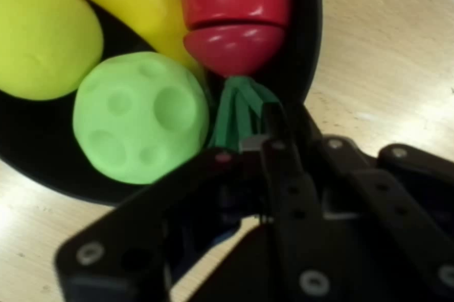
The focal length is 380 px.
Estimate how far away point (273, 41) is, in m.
0.17
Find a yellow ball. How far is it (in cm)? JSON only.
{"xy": [32, 35], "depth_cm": 15.8}
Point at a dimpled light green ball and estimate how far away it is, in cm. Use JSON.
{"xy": [141, 107], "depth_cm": 15.9}
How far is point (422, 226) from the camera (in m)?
0.08
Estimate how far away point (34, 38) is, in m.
0.16
